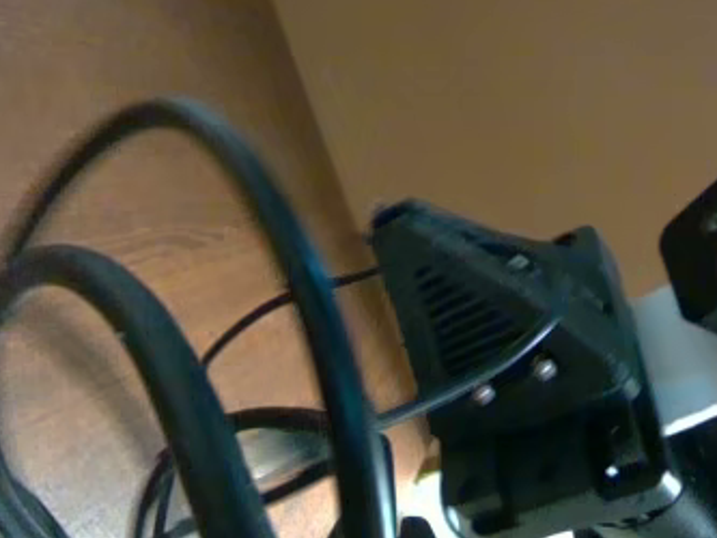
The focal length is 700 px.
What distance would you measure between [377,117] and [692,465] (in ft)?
2.514

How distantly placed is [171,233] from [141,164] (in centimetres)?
6.0

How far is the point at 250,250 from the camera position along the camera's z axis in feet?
2.308

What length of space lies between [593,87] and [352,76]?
0.319 metres

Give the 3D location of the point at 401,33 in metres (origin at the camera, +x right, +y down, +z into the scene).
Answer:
(0.058, -0.307, 0.929)

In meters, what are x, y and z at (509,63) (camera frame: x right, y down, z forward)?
(0.190, -0.256, 0.879)

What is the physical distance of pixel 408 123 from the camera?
3.100 ft

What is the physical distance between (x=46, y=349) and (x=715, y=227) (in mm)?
379

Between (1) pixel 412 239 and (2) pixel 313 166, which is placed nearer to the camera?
(1) pixel 412 239

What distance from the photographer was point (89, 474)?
43.0 cm

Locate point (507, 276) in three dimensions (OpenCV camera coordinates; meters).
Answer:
(0.041, 0.002, 0.192)

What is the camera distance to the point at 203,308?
0.598 metres

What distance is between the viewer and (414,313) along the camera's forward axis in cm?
19.9

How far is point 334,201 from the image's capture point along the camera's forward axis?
3.144 feet

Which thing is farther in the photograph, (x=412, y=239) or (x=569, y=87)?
(x=569, y=87)

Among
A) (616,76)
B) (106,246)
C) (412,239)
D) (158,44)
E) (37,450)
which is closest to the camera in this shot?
(412,239)

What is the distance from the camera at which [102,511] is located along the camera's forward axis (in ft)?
1.407

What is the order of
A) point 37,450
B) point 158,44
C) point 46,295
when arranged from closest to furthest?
point 37,450, point 46,295, point 158,44

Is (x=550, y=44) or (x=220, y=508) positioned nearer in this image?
(x=220, y=508)

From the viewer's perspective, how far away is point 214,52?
77.7 centimetres

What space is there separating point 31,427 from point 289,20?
2.402 ft

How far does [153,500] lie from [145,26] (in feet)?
1.400

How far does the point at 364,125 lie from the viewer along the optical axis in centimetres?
96.9
